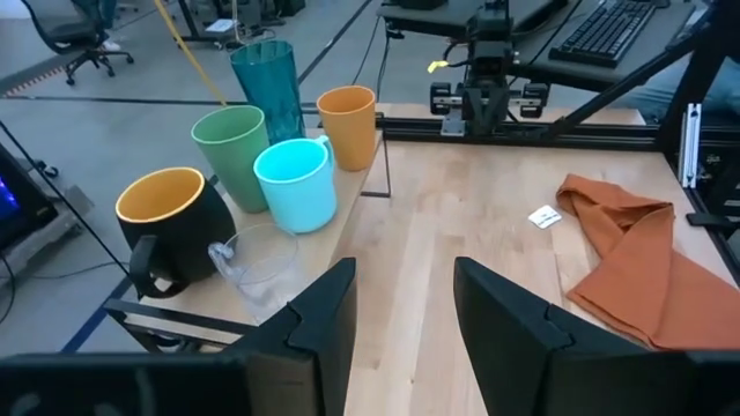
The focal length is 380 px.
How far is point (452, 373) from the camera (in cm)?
46.5
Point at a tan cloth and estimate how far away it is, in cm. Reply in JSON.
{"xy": [659, 298], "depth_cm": 49.2}
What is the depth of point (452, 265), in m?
0.588
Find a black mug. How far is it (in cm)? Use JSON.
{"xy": [174, 214], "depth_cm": 34.8}
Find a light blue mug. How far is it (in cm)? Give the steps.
Position in the image: (294, 165)
Edges: (287, 141), (316, 229)
Span in the image = sqrt((316 - 287)**2 + (229 - 141)**2) = 93 px
Physical span ~ 11.2 cm
Distance = focal length * physical span / span in the image = 380 * 11.2 / 93 = 45.8 cm
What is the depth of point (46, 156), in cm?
270.5
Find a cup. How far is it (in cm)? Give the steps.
Position in the image: (237, 121)
Edges: (216, 174), (268, 142)
Span in the image = sqrt((268 - 216)**2 + (174 - 142)**2) = 61 px
Physical span ~ 7.2 cm
Distance = focal length * physical span / span in the image = 380 * 7.2 / 61 = 44.9 cm
